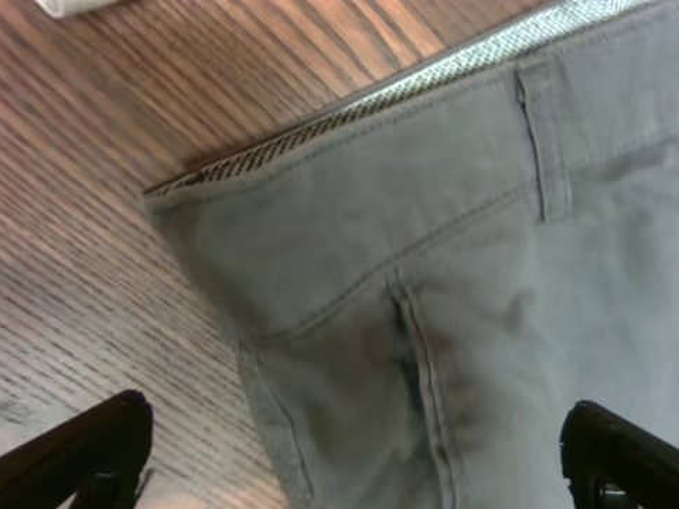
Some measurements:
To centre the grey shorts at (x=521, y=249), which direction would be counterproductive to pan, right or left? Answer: left
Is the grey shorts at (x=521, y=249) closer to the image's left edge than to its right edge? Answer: no
